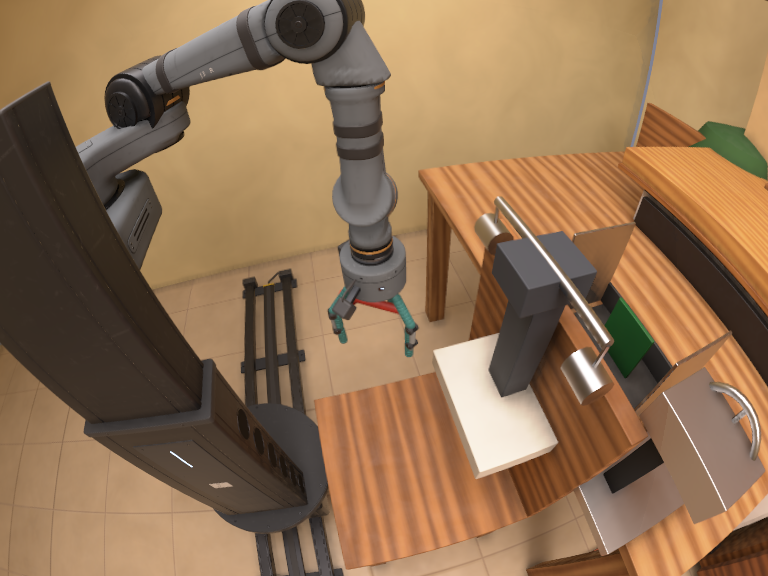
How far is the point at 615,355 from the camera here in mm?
628

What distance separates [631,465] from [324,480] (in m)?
0.831

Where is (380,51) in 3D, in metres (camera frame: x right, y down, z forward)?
(-0.015, -1.020, 1.389)

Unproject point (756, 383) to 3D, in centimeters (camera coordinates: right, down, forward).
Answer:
(89.0, 22.8, 55.1)

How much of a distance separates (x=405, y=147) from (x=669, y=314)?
1.412 meters

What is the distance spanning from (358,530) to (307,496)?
12.14 inches

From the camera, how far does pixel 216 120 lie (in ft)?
4.673

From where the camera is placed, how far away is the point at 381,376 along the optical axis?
1.501m

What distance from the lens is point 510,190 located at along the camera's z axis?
3.647ft

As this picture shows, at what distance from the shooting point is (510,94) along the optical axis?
1.649m

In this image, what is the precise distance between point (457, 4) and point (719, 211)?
132.2 cm

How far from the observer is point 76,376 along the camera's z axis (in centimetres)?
37.7

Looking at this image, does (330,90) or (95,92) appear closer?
(330,90)

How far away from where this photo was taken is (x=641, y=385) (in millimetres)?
591

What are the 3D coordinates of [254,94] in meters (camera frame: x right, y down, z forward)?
(-0.558, -0.833, 1.394)

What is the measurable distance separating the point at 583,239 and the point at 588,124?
1.778m

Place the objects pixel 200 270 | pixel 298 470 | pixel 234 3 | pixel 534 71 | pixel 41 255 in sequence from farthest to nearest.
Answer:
1. pixel 200 270
2. pixel 534 71
3. pixel 234 3
4. pixel 298 470
5. pixel 41 255

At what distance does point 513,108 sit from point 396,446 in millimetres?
1703

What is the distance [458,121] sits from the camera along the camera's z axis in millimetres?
1711

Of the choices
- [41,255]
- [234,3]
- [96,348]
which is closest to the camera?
[41,255]

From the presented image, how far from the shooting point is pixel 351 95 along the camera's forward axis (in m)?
0.353

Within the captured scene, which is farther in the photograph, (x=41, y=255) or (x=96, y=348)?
(x=96, y=348)

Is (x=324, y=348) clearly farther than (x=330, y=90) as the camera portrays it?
Yes
